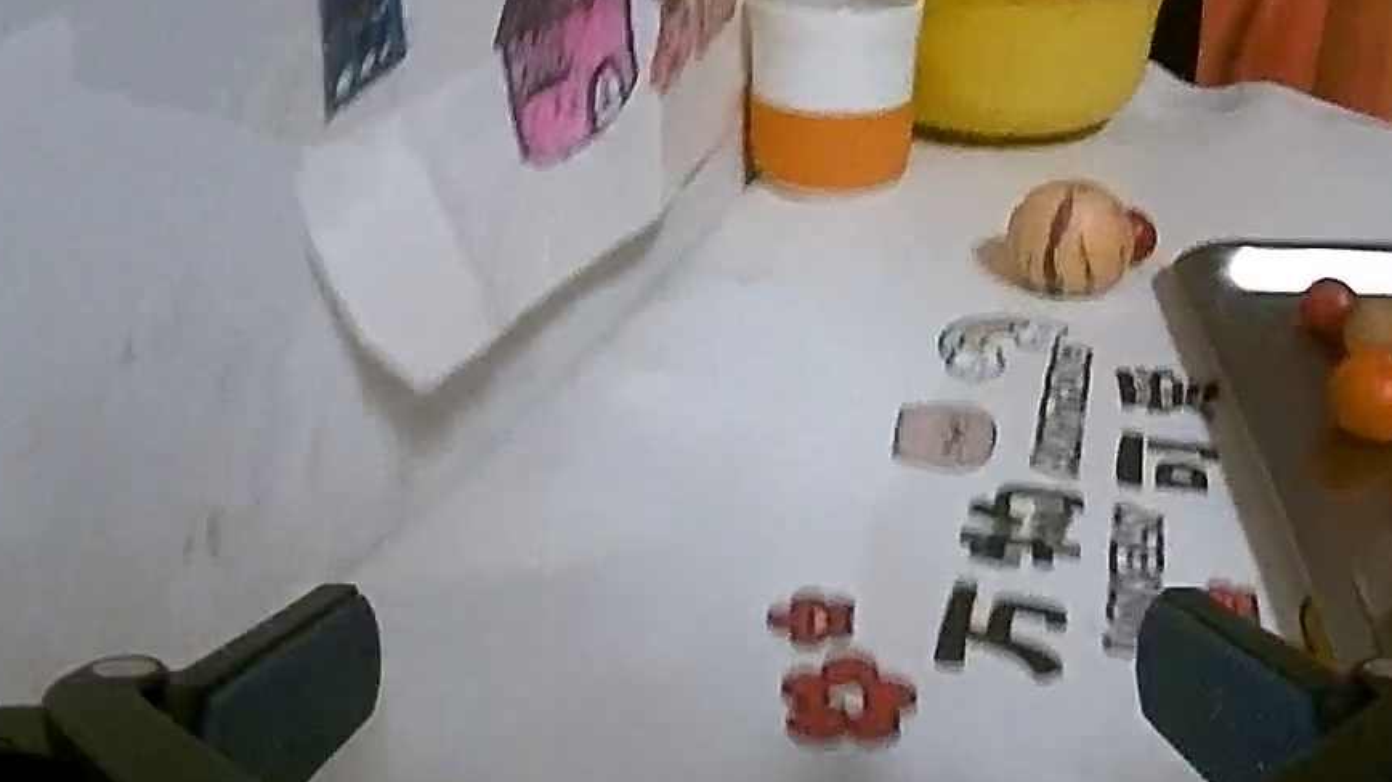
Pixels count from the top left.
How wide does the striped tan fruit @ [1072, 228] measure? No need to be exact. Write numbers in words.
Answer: five centimetres
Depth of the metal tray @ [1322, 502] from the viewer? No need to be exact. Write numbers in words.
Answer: thirty-three centimetres
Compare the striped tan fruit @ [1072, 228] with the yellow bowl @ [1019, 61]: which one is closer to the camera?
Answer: the striped tan fruit
